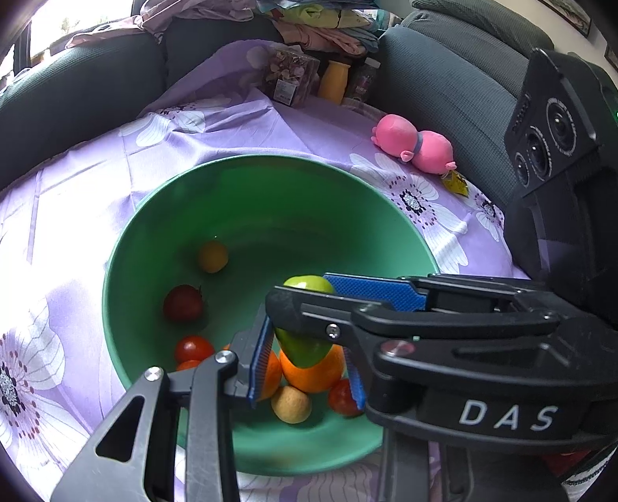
the depth at the green bowl at pixel (270,198)?
A. 12.7 inches
B. 7.7 inches
B
How far is the pink plush toy at pixel (414,145) located from pixel (328,285)?
A. 16.2 inches
B. 25.8 inches
A
What is the depth value of the green apple at pixel (303,346)?
A. 1.7 inches
B. 3.9 inches
C. 2.6 inches
B
Now find how far the green apple at pixel (303,346) is from the yellow bottle at pixel (335,82).
A. 13.2 inches
B. 24.7 inches
C. 7.1 inches
D. 45.9 inches
B
In this image, which is closer: pixel (328,285) or the pink plush toy at pixel (414,145)?
A. the pink plush toy at pixel (414,145)
B. pixel (328,285)
B
Is pixel (326,234) nearer the camera than pixel (279,313), or is it the reverse?
A. pixel (326,234)
B. pixel (279,313)
B
